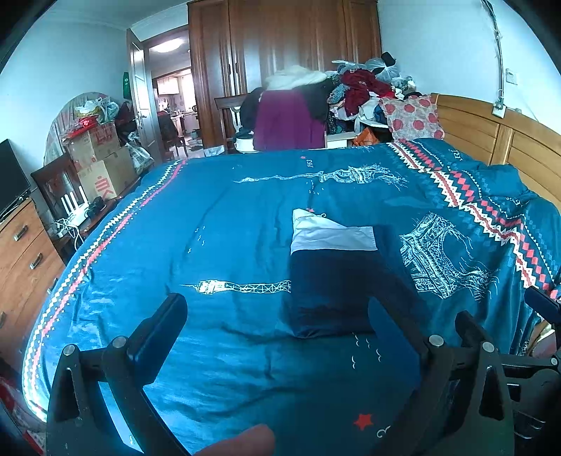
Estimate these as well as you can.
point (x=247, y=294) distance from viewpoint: 43.6 centimeters.
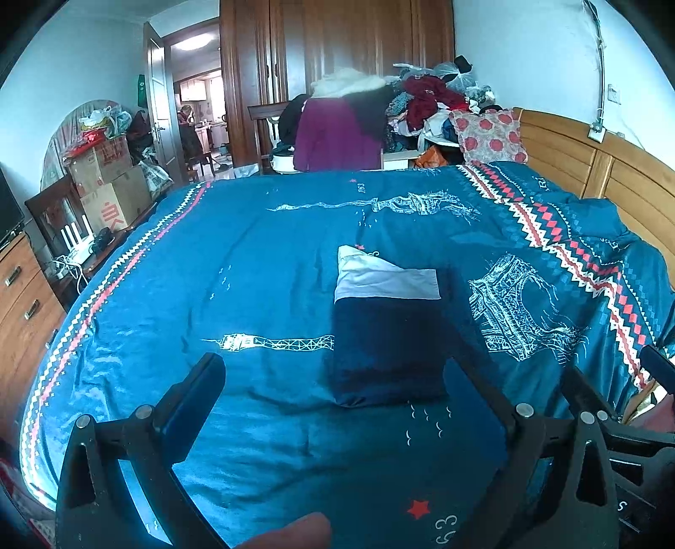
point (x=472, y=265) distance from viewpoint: 60.3 centimeters.
